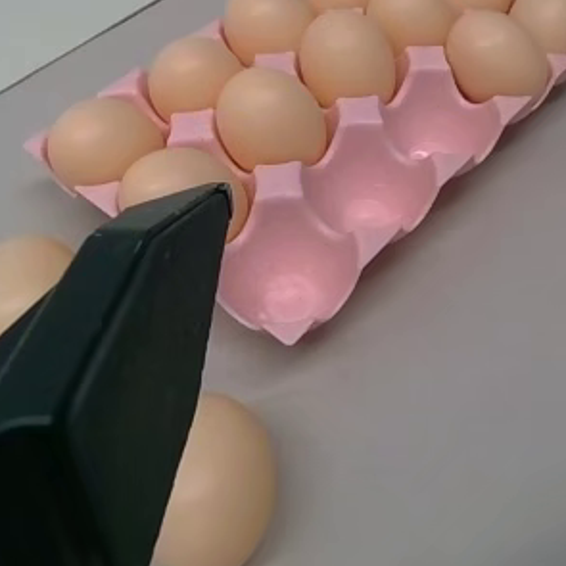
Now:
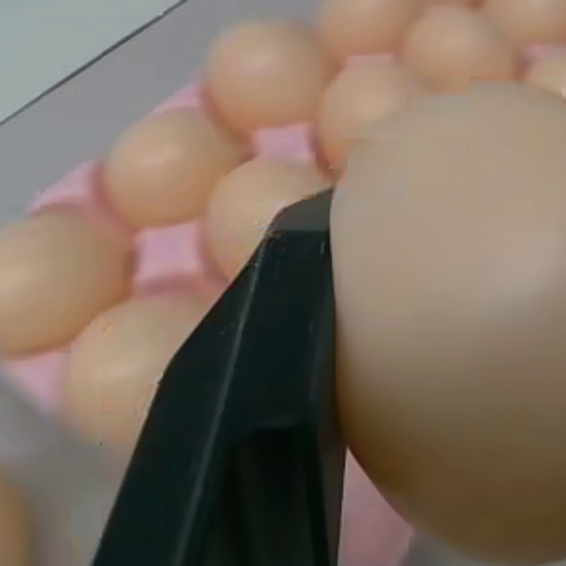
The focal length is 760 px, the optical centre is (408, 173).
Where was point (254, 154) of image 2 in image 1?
[252, 67]
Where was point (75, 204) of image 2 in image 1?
[128, 95]
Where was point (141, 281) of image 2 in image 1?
[172, 141]
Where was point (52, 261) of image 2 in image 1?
[113, 126]
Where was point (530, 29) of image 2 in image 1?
out of view
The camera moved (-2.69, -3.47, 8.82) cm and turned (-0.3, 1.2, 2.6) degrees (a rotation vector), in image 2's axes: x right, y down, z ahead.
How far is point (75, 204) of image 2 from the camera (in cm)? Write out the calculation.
In image 1: (128, 95)
Lens distortion: small
Corrected for the turn = (128, 95) rotated by (0.3, -1.2, -2.6) degrees = (106, 104)
Disparity in y = 104 - 204 = -100 px
Pixels from centre = 104 - 173 = -69 px
Depth = (focal length * move down - pixels from centre * move ahead) / disparity = (760 * (-3.47) - (-69) * 8.82) / (-100) = (-2637.2 - (-608.58)) / (-100) = -2028.62 / (-100) = 20.3 cm
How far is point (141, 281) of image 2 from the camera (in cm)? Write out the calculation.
In image 1: (172, 141)
Lens distortion: small
Corrected for the turn = (172, 141) rotated by (0.3, -1.2, -2.6) degrees = (153, 148)
Disparity in y = 148 - 281 = -133 px
Pixels from centre = 148 - 173 = -25 px
Depth = (focal length * move down - pixels from centre * move ahead) / disparity = (760 * (-3.47) - (-25) * 8.82) / (-133) = (-2637.2 - (-220.5)) / (-133) = -2416.7 / (-133) = 18.2 cm
